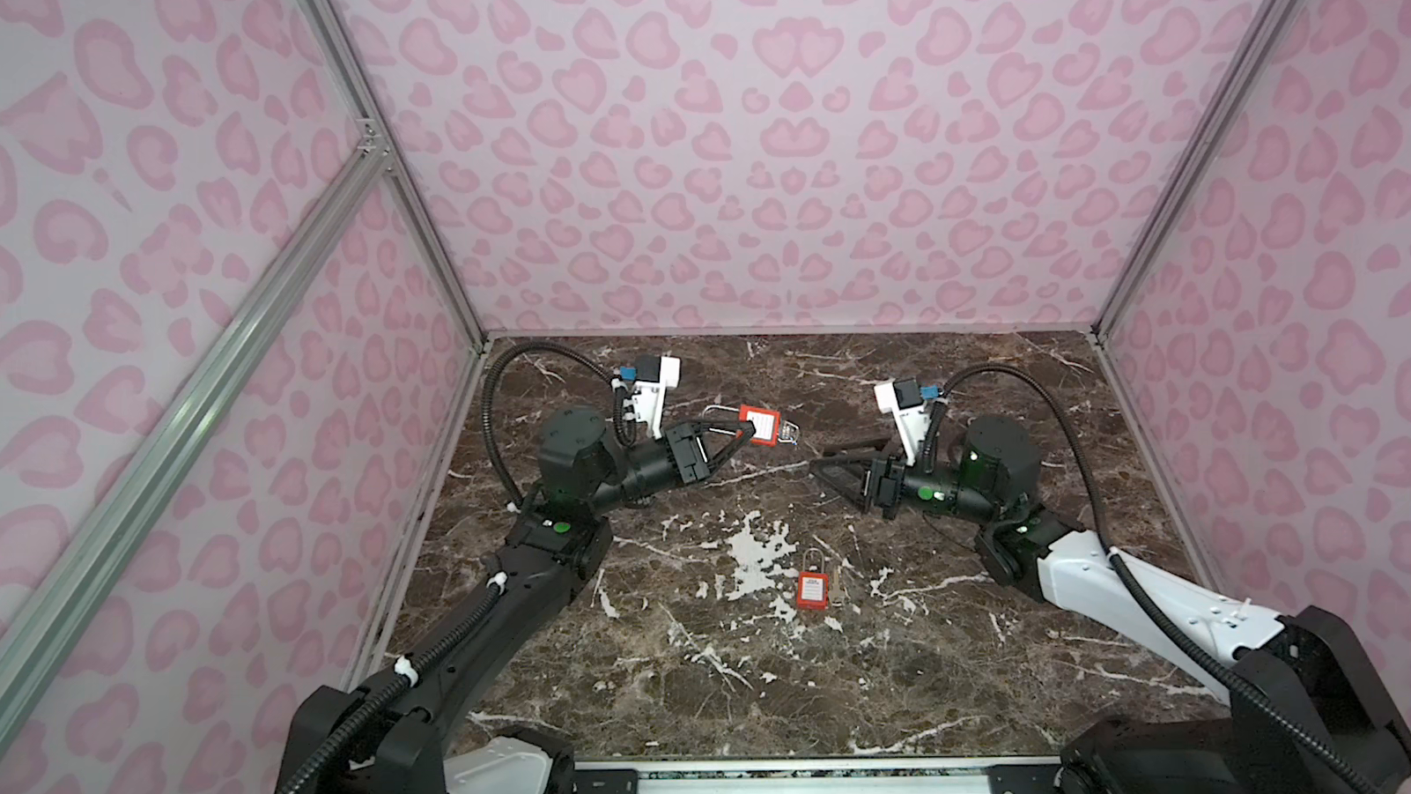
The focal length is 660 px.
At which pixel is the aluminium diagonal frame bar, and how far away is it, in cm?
(99, 521), 54.6 cm
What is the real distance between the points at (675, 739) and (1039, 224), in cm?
94.8
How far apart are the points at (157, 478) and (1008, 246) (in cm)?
115.6
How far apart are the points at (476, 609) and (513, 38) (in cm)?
73.5
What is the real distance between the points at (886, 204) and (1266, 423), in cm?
62.0
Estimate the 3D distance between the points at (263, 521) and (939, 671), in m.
0.84
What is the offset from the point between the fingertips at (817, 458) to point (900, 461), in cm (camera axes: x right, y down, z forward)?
7.9, -0.5, -7.1
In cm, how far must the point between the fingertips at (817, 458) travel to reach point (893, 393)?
12.1
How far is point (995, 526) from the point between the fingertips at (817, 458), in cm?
20.3
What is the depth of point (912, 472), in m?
0.70
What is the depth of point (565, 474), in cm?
58.8
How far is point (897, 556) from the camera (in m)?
0.95
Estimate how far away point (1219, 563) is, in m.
0.98
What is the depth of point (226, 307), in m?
0.71
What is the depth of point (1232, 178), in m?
0.95
